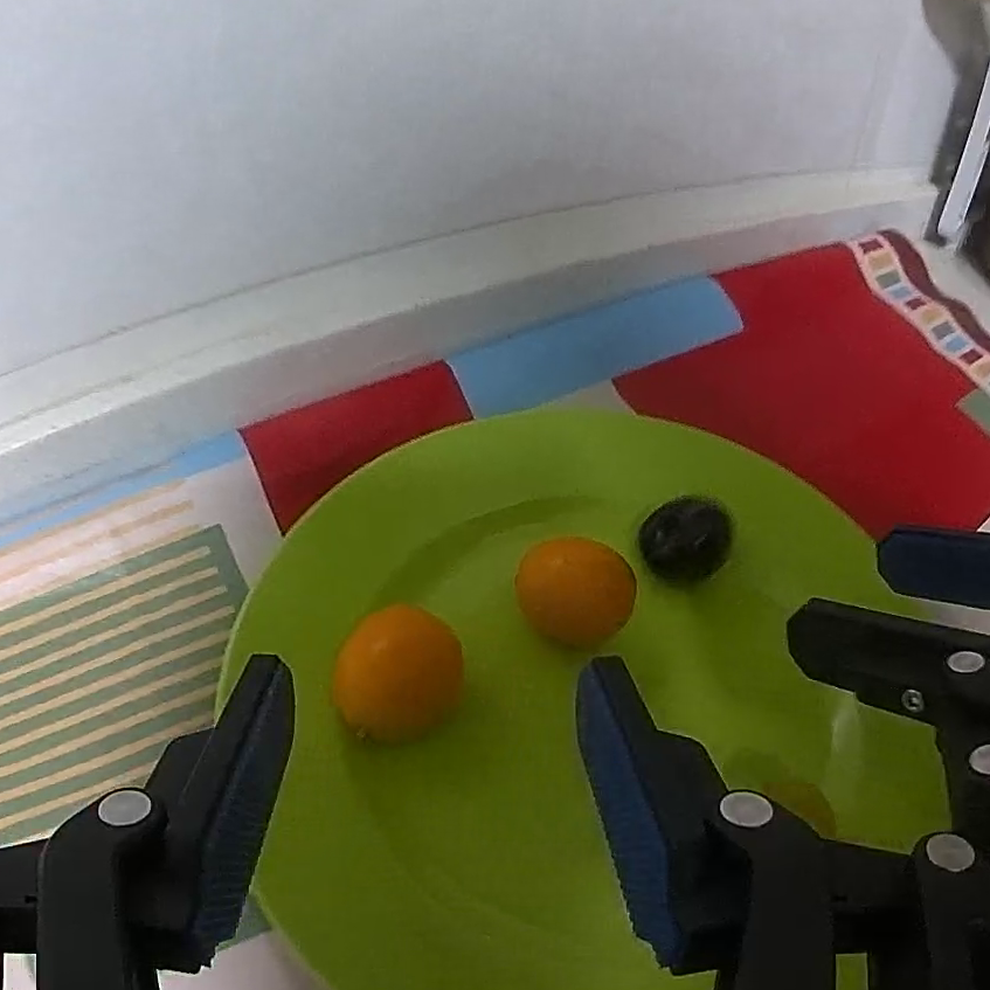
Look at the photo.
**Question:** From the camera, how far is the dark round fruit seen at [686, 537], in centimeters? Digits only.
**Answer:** 21.6

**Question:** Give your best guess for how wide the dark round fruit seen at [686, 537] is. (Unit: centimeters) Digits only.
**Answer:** 3.2

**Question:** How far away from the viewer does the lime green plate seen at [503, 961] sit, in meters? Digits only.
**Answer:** 0.143

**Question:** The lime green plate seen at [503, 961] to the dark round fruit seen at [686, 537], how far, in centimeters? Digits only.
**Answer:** 13.6

